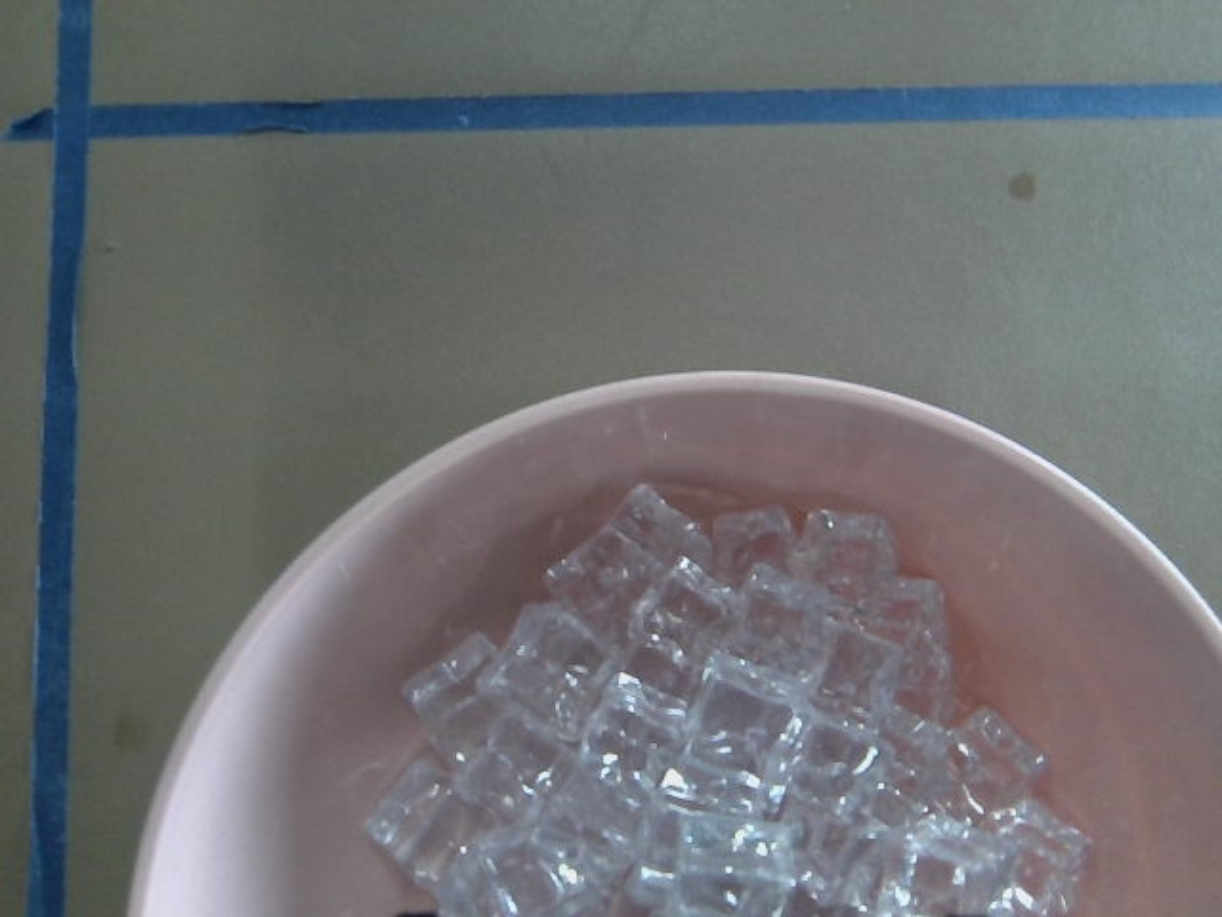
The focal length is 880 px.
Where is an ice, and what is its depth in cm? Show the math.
Pixel: (554, 667)
Edge pixels: (525, 712), (578, 621)
Apparent size = sqrt((578 - 525)^2 + (712 - 621)^2) = 105 px
Actual size: about 2.4 cm
Distance = focal length * actual size / apparent size = 880 * 2.4 / 105 = 20.1 cm
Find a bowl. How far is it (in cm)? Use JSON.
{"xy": [1083, 639], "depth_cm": 17.7}
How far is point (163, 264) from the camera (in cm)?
25.5
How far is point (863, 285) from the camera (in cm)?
25.6
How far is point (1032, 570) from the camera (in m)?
0.177
